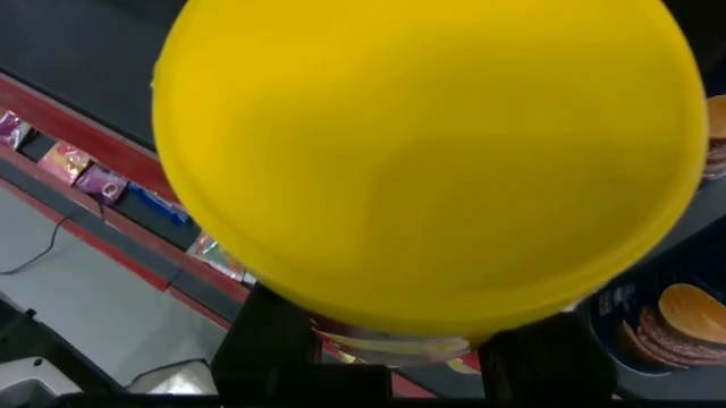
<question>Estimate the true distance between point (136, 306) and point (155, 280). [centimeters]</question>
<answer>10.8</answer>
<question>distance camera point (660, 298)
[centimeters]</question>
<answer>19.8</answer>
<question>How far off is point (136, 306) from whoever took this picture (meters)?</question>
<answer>1.129</answer>
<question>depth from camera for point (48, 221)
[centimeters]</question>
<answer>127.7</answer>
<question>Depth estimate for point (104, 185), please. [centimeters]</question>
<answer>78.3</answer>
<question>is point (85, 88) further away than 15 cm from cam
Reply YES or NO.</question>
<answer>YES</answer>
